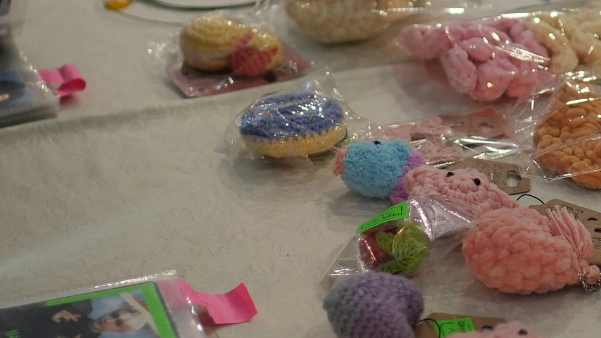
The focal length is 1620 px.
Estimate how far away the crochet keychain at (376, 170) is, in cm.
100.3
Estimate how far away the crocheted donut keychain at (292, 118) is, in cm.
107.9
